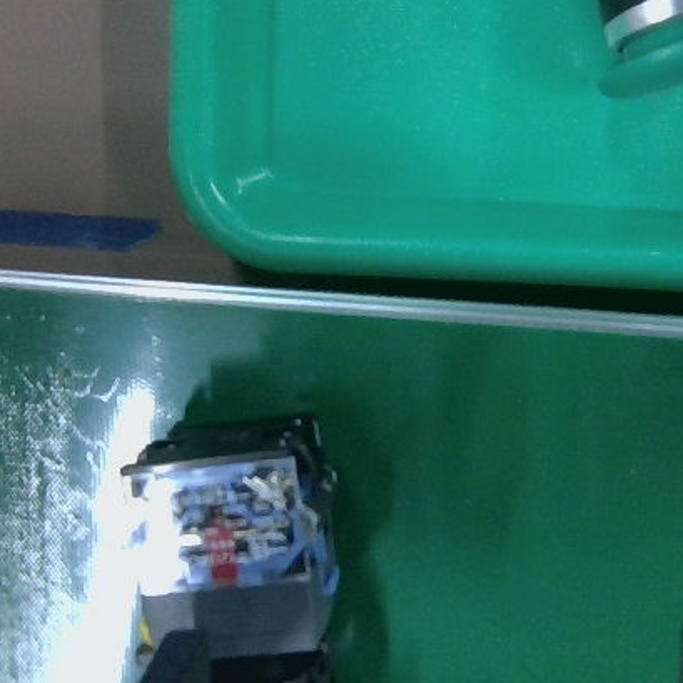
How far in front of the tool tip does the green tray at column 381, row 119 sit along the approach axis, ignoring sideways offset? Roughly is fine. Spell it out.
=> Seventy-one millimetres
In the wrist camera image, what side-to-side and up-down translation aligns the tool tip with the green tray at column 381, row 119? Roughly is fine. Spell it out.
=> Twelve millimetres to the left, one hundred nineteen millimetres up
